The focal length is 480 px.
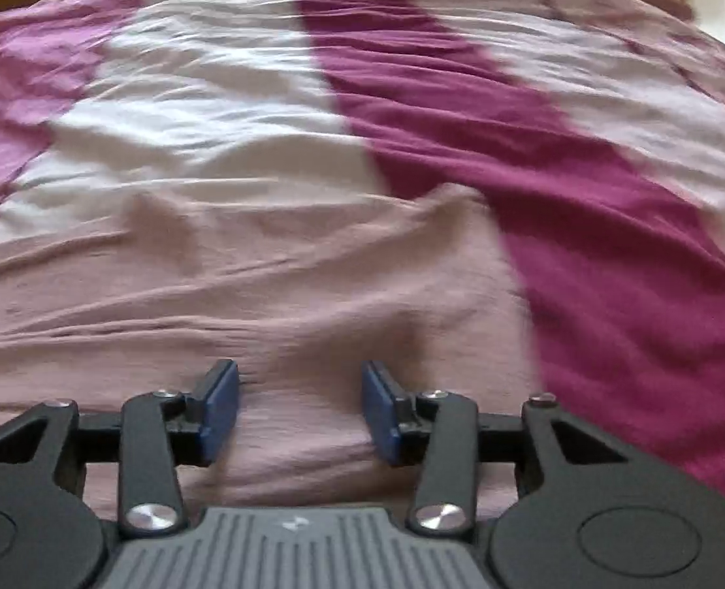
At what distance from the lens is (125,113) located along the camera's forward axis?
401 millimetres

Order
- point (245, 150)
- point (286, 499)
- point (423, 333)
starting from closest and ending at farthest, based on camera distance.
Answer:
point (286, 499), point (423, 333), point (245, 150)

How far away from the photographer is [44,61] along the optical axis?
1.772 feet

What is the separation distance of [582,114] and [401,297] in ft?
0.887

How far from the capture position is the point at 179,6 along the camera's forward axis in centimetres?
65.9

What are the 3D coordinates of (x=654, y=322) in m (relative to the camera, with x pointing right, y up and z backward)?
(0.129, -0.014, -0.186)

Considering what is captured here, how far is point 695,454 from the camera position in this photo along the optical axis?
0.141 metres

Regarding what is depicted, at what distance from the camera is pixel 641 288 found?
200 millimetres

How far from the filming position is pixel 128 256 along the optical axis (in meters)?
0.239

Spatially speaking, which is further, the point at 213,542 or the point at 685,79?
the point at 685,79

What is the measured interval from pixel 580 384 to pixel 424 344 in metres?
0.065

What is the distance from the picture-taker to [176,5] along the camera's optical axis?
0.666m

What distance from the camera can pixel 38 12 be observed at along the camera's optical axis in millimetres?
709

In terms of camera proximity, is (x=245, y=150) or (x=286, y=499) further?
(x=245, y=150)

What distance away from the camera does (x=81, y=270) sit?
0.234 m

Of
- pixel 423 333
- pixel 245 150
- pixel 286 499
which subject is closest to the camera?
pixel 286 499

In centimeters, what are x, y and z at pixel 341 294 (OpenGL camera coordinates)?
(-0.8, 0.0, -20.1)

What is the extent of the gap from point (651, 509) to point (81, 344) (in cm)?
20.4

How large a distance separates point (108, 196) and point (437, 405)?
0.277m

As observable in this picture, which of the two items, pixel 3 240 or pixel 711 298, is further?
pixel 3 240

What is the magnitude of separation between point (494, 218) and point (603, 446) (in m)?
0.183

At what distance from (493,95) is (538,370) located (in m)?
0.281

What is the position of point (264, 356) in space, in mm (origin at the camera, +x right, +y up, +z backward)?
(-35, -23, -174)
